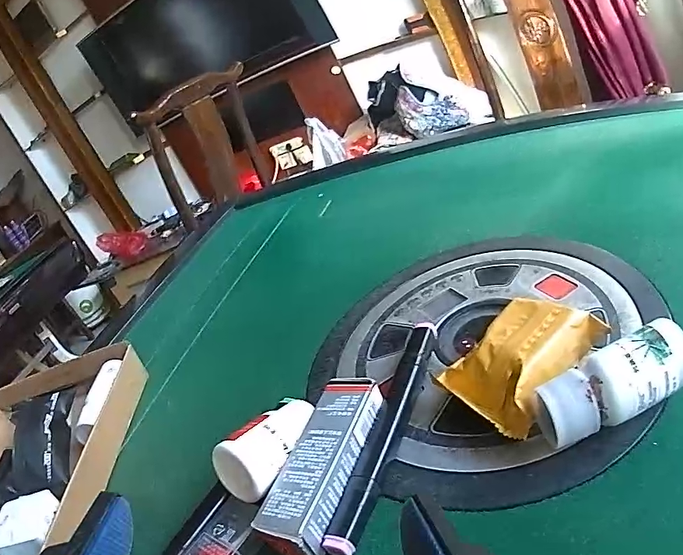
What distance is the point at <326, 539> from the camera at? (in centimeters)
Depth: 18.6 cm.
Which one is more distant from the lens: the point at <414, 516> or the point at <348, 430>?
The point at <348, 430> is the farther one.
how far is it the point at <414, 516> to the point at <296, 105>
(in centimeters)
roughly 239.1 cm
Depth of the point at <296, 105> from the viewer? (in centimeters)
Looks like 229.5 cm.
